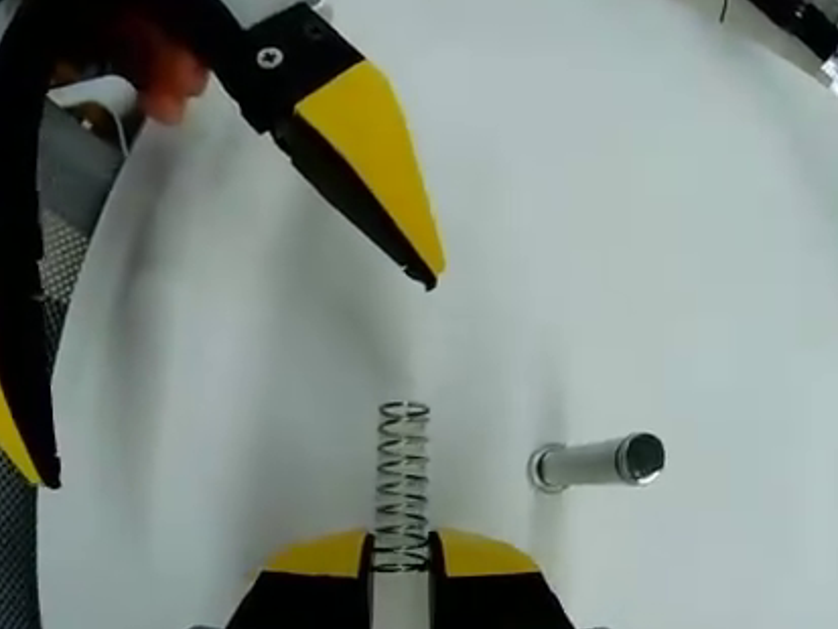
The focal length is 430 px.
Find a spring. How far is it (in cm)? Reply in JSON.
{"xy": [402, 418], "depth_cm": 13.2}
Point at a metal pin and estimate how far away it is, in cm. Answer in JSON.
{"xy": [634, 459], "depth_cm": 7.6}
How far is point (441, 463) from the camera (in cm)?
13.3
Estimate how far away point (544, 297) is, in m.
0.150
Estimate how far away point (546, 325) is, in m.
0.146
